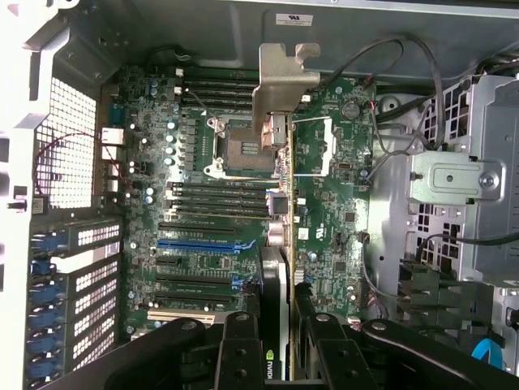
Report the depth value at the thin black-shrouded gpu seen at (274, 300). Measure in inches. 5
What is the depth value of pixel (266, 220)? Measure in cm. 37
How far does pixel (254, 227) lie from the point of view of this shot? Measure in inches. 15
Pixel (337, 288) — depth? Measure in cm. 37
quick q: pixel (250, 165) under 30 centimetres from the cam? No
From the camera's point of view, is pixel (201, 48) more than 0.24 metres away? Yes
